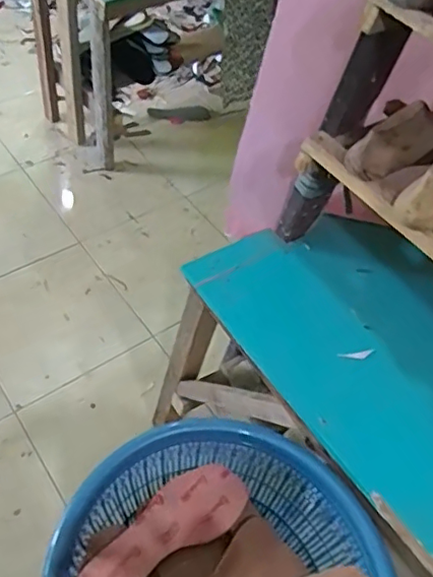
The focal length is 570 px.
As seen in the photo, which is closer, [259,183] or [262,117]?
[262,117]

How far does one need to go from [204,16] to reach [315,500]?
225.8 centimetres

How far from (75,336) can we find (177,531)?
2.675ft

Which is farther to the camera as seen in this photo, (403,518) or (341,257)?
(341,257)

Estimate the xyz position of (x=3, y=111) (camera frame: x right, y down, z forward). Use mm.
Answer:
(-771, -642, 1966)

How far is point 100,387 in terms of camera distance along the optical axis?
4.580 feet

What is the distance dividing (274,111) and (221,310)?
30.5 cm

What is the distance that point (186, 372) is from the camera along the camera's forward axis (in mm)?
1156

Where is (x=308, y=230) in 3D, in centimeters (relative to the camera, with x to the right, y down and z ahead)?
(15.4, -10.0, 97.5)

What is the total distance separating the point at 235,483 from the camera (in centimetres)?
80.3

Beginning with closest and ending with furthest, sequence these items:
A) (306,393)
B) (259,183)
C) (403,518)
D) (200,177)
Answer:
1. (403,518)
2. (306,393)
3. (259,183)
4. (200,177)

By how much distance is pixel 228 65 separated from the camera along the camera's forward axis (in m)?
1.85

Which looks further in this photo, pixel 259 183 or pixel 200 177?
pixel 200 177

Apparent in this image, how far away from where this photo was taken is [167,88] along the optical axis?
2.15 metres

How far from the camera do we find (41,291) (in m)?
1.53

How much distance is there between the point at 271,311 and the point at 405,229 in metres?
0.27

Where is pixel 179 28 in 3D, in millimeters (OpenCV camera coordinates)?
(-160, -1136, 2408)

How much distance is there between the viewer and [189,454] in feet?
2.61

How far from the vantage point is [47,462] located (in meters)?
1.28

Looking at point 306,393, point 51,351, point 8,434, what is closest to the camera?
point 306,393

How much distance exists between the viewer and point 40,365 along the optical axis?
140.7cm

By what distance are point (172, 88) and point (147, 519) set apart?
1.76m

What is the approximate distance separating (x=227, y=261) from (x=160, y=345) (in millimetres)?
597
